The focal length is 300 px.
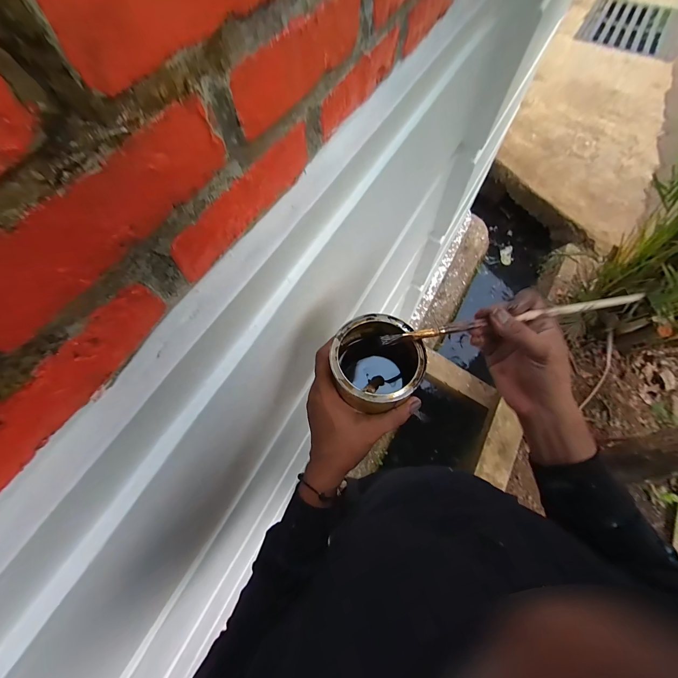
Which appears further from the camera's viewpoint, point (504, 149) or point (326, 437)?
point (504, 149)

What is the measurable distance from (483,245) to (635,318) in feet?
3.350

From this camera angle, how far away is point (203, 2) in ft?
0.463

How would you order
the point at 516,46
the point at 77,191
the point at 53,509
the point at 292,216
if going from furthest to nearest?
the point at 516,46, the point at 292,216, the point at 53,509, the point at 77,191

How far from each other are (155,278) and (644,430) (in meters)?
1.766

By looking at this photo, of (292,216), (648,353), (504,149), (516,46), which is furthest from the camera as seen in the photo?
(504,149)

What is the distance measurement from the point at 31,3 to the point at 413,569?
589mm

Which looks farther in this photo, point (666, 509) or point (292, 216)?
point (666, 509)

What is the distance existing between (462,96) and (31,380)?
3.032 ft

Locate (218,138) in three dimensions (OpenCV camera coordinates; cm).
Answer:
(-7.2, -12.0, 18.1)

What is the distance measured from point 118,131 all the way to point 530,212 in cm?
249.6

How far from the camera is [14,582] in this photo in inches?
7.14

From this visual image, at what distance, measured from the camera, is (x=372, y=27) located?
268 mm

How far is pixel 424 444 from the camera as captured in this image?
5.810 ft

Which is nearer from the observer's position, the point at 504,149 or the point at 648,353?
the point at 648,353

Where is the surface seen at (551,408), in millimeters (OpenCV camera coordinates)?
(225, 74, 319)

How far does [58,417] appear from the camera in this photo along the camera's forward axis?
0.594 ft

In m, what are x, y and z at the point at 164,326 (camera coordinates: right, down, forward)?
(-0.129, -0.009, 0.223)

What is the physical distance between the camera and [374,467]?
1.547m

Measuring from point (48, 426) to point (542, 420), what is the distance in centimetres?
42.2

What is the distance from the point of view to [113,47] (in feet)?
0.394

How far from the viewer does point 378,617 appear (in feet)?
1.338

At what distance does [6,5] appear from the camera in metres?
0.095
